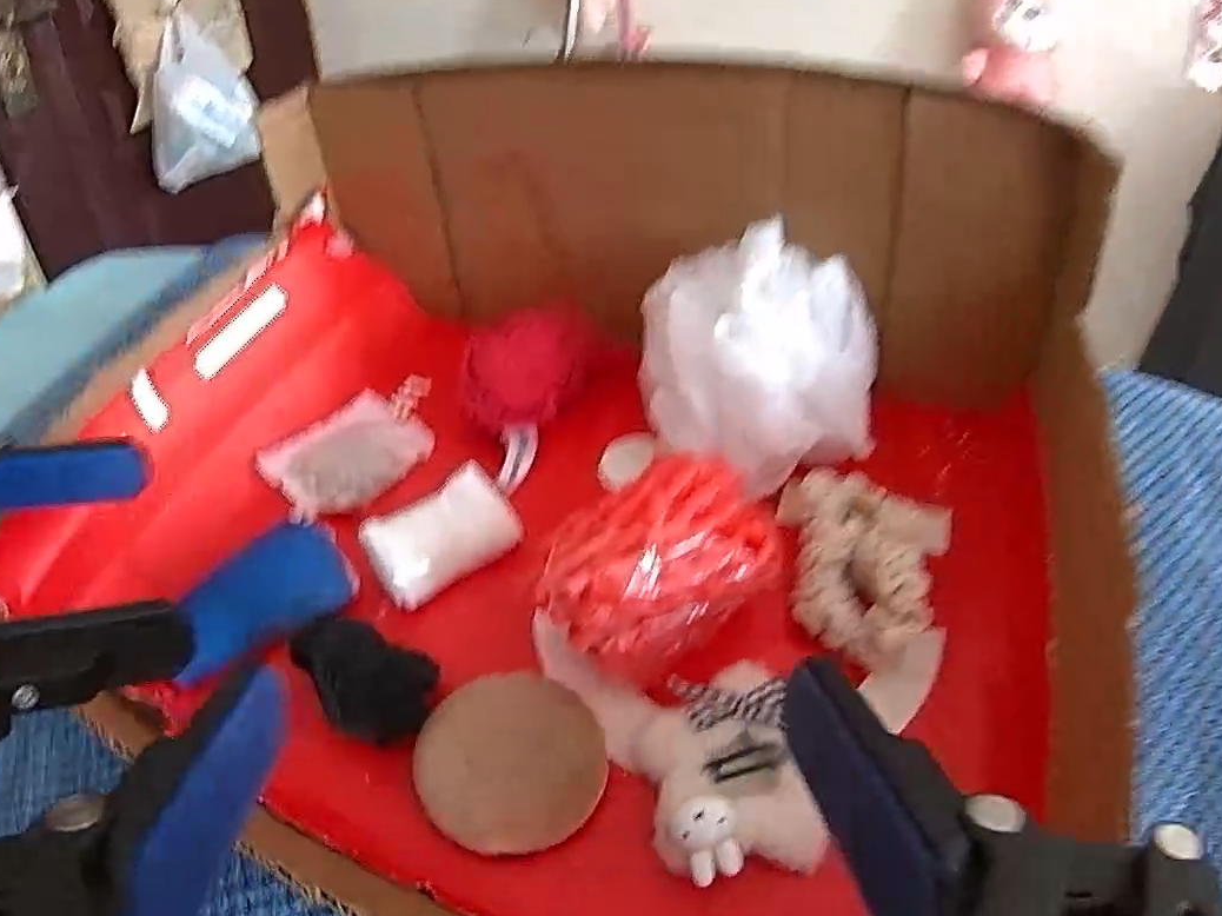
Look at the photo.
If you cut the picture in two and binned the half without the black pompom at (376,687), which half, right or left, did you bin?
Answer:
right
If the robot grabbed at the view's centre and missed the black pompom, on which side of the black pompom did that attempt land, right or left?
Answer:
right
